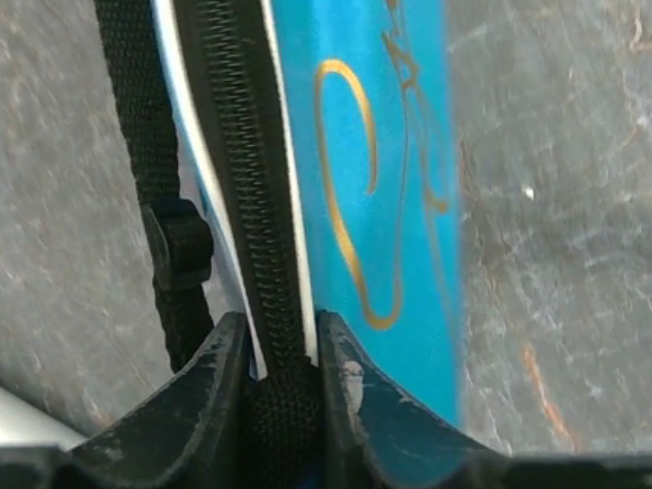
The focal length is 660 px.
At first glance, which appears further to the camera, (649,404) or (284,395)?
(649,404)

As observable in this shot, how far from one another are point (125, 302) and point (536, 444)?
0.250m

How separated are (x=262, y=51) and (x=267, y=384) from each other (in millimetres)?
64

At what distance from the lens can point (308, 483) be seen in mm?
118

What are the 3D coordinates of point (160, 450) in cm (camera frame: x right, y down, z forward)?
(-1.9, 2.4, 7.5)

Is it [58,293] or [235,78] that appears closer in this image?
[235,78]

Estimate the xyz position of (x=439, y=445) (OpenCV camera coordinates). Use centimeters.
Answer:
(1.3, 2.4, 7.8)

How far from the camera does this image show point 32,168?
0.396 m

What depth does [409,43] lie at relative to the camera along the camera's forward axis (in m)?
0.177

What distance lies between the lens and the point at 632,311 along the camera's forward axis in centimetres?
33.0

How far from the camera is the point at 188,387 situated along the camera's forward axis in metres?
0.098

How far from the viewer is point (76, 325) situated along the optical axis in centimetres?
41.4

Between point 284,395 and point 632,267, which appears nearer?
point 284,395

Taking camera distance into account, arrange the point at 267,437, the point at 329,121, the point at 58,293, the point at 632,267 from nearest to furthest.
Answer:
the point at 267,437, the point at 329,121, the point at 632,267, the point at 58,293

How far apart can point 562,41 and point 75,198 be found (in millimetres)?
282

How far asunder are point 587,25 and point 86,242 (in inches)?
11.78

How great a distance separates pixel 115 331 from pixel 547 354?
0.835ft

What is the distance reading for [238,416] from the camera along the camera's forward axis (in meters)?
0.104

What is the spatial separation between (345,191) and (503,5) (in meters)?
0.199

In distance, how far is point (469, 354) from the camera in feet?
1.162

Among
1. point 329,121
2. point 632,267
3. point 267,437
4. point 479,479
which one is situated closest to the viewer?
point 479,479

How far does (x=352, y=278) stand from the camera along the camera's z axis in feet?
0.527

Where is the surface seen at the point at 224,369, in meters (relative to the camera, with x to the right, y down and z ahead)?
(-0.017, 0.020, 0.106)
